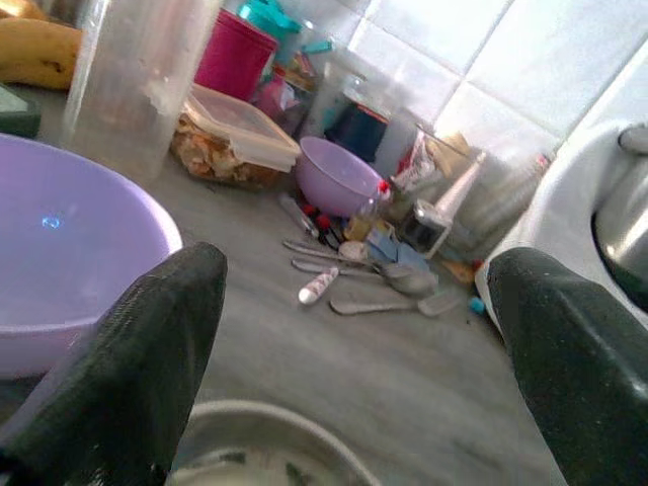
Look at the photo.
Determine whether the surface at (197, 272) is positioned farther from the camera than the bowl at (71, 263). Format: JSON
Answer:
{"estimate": false}
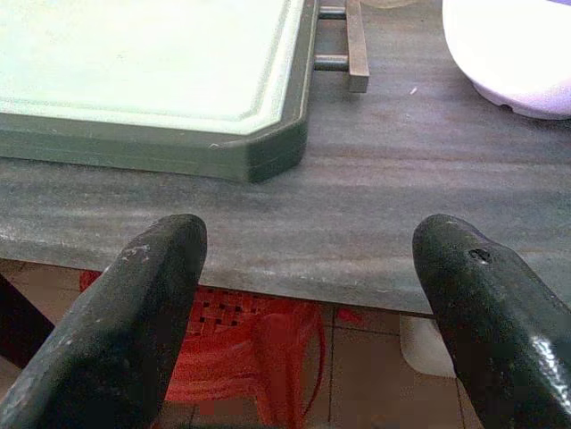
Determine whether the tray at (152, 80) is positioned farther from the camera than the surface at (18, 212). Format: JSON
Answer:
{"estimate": true}
